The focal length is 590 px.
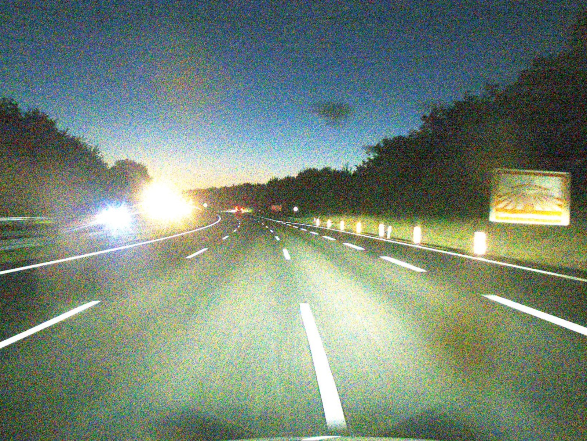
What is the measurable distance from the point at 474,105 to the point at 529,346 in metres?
50.3

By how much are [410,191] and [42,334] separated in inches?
1954

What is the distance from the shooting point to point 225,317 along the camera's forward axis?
9.22 metres

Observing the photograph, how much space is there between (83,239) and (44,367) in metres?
21.3

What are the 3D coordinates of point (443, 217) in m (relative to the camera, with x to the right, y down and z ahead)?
(10.90, -0.21, 42.80)

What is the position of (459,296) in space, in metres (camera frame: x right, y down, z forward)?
(3.31, 1.44, 11.71)

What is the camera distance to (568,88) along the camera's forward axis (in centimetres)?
3483

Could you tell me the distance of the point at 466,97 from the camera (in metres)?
54.1

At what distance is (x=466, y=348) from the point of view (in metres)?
7.19

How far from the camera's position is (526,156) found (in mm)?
31702

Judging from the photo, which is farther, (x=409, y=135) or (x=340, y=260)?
(x=409, y=135)

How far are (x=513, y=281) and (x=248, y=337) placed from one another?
30.2 ft

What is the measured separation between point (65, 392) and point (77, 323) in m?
3.58

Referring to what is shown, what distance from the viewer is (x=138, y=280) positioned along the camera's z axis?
46.6ft

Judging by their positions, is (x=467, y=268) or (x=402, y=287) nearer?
(x=402, y=287)

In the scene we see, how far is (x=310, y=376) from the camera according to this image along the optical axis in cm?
584

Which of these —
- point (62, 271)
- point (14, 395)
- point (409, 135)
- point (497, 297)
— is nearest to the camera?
point (14, 395)

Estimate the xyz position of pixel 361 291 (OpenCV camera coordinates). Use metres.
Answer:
(1.42, 1.43, 12.41)

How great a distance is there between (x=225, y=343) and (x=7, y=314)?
4.16m

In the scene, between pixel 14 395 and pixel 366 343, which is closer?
pixel 14 395

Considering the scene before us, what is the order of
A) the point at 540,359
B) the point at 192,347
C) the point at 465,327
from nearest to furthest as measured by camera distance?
the point at 540,359 < the point at 192,347 < the point at 465,327

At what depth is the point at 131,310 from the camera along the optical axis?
9.82 m

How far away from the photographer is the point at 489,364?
6248mm
